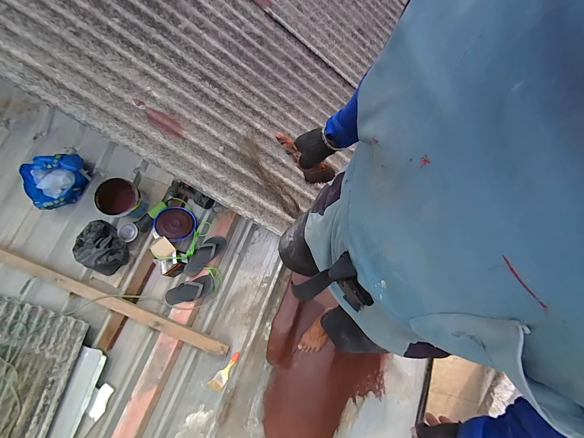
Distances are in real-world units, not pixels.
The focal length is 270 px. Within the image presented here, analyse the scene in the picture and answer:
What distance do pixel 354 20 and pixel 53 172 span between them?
2032 millimetres

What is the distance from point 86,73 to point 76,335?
50.29 inches

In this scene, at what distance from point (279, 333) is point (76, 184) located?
1.527 m

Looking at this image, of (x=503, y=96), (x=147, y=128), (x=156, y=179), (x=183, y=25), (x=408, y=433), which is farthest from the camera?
(x=156, y=179)

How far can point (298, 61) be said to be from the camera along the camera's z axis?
1394mm

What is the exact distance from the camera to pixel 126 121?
3.210 ft

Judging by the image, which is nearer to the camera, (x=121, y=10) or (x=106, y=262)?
(x=121, y=10)

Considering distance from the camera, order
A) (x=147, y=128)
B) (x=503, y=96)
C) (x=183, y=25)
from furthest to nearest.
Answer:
(x=183, y=25) > (x=147, y=128) > (x=503, y=96)

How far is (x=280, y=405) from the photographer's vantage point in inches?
47.94

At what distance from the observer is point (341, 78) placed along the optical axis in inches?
59.65

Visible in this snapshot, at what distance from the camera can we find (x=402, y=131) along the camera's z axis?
0.595 feet

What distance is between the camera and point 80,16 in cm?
100.6

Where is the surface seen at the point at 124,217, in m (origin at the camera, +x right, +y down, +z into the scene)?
(-0.945, -0.009, 1.507)

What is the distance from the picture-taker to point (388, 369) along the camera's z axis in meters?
0.855

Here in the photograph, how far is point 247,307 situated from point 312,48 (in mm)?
1454

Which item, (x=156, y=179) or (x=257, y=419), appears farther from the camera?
(x=156, y=179)

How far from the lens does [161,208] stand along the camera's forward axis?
1.573 m

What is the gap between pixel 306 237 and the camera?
1.928ft

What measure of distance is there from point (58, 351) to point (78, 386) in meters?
0.209

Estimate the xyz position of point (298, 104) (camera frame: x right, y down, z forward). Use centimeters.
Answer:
(3.5, -57.2, 134.2)

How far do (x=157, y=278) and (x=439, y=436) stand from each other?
1.455 m

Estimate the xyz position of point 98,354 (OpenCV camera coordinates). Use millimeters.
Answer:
(-1027, 718, 1419)
